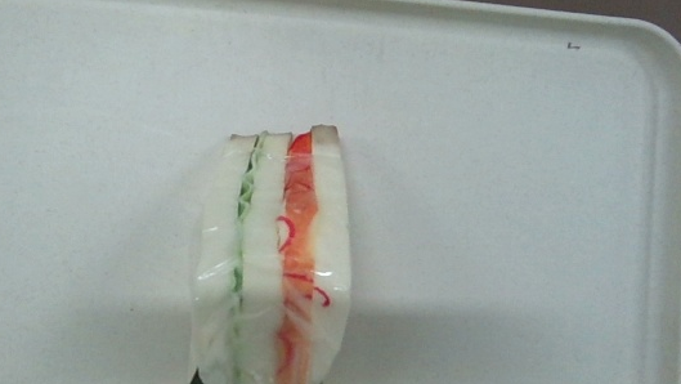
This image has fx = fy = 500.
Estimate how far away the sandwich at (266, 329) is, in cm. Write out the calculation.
Physical size ≈ 4.1 cm
Endpoints: (193, 329), (344, 329)
Size in pixels = 344 - 193 = 151 px
Distance = focal length × physical size / size in pixels = 500 × 4.1 / 151 = 13.6 cm
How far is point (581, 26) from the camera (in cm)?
22.6
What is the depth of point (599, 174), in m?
0.231
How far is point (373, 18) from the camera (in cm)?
22.0
